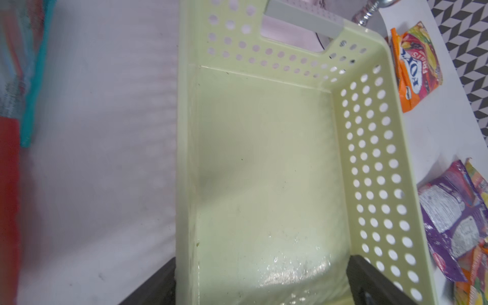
(1) how far is the hand from the basket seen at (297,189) at the finger tips
Measure in inches. Roughly is fine. Answer in JSON.
Solution: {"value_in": 5}
(2) For alignment with the purple candy bag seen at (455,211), would you move the gripper left or right? Answer in JSON.
Solution: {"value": "right"}
(3) How far does the hand need to go straight ahead to be even with the purple candy bag? Measure in inches. Roughly is fine. Answer in JSON.
Solution: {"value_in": 6}
